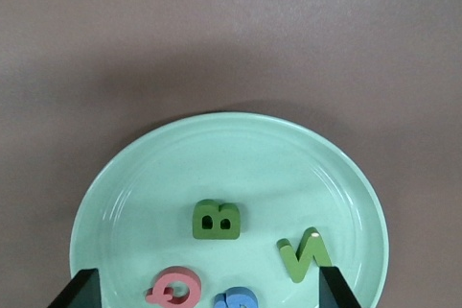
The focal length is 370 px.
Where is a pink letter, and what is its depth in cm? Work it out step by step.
Position in the image: (160, 295)
Endpoints: (156, 281), (199, 297)
Span in pixels = sqrt((199 - 156)^2 + (297 - 281)^2) = 46 px
Actual span ≈ 3.1 cm
Depth = focal length * actual span / span in pixels = 370 * 3.1 / 46 = 24.9 cm
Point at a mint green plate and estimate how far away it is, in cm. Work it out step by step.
Position in the image: (290, 182)
Endpoints: (72, 239), (386, 239)
Span in pixels = 386 - 72 = 314 px
Actual span ≈ 19.2 cm
Depth = focal length * actual span / span in pixels = 370 * 19.2 / 314 = 22.6 cm
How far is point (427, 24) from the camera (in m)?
0.221
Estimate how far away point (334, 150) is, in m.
0.211
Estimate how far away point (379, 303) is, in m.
0.270
